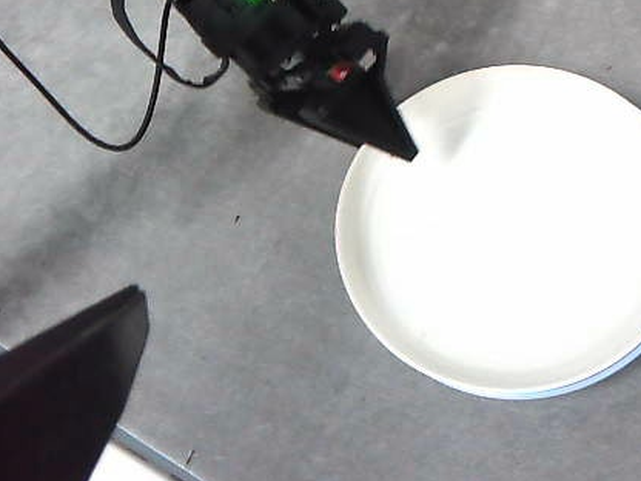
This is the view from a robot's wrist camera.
(1) teleop check: sideways distance from claw to the white plate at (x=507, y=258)?
[A] 6.2 centimeters to the right
[B] 6.2 centimeters to the left
Solution: A
(2) From where this photo was taken, how far away is the white plate?
[A] 60.8 centimeters
[B] 41.2 centimeters
Solution: B
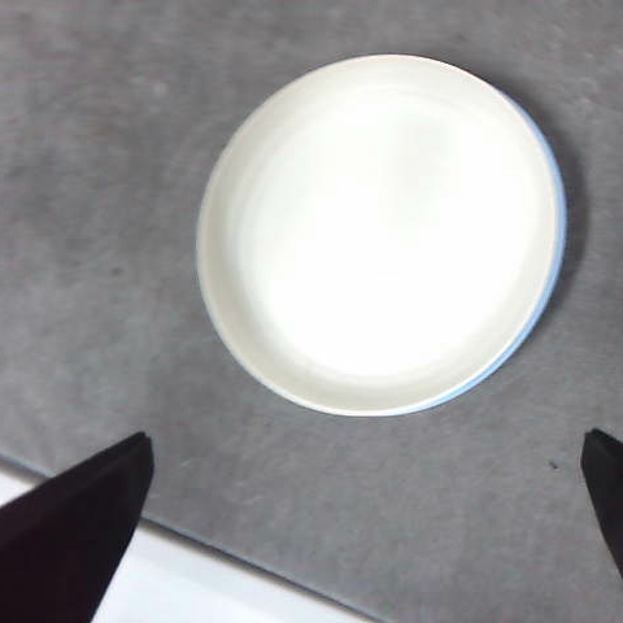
(3) teleop check: sideways distance from claw to the white plate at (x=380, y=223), in centimetres?
Solution: 0.8 centimeters to the right
(4) From where this photo was taken, how far away is the white plate?
[A] 21.2 centimeters
[B] 34.8 centimeters
Solution: B
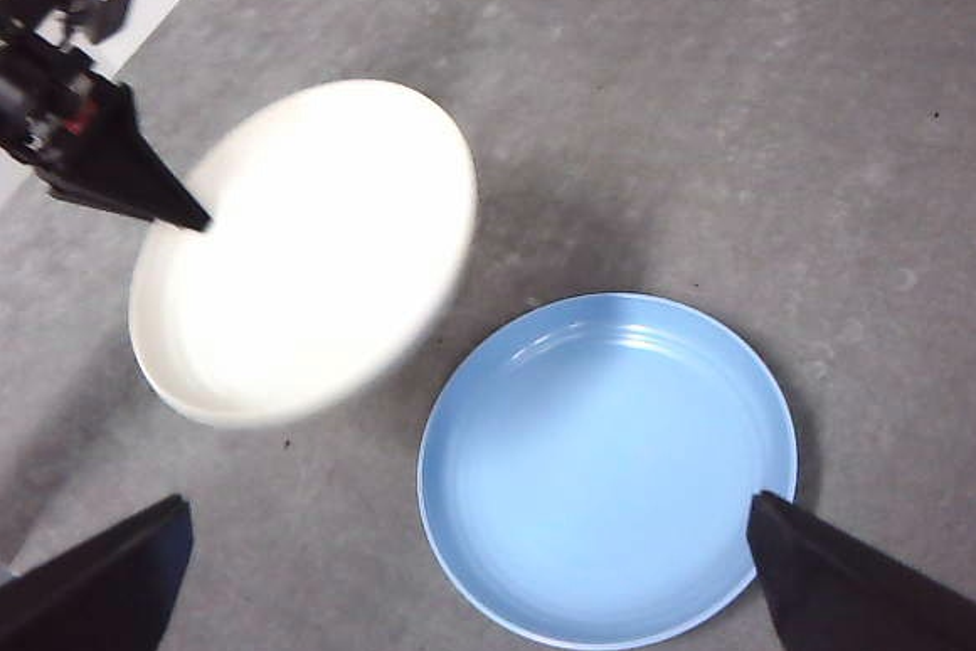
(5) teleop check: sideways distance from claw to the blue plate at (x=603, y=439)?
[A] 7.4 centimeters to the right
[B] 7.4 centimeters to the left
Solution: A
(6) From where this photo was taken, how far away is the white plate at (x=339, y=195)?
[A] 21.2 centimeters
[B] 41.0 centimeters
Solution: B
